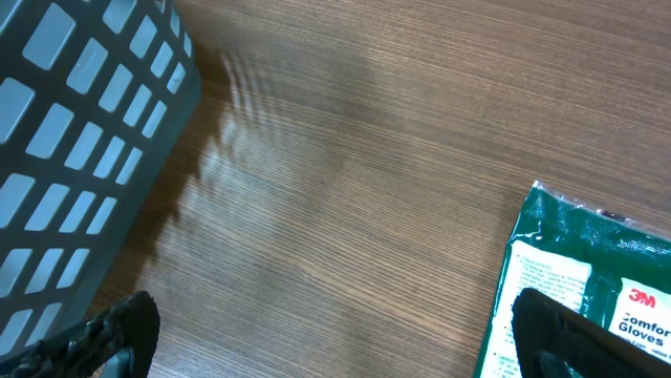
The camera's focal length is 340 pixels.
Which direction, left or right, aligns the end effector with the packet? Right
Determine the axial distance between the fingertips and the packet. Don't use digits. Twelve centimetres
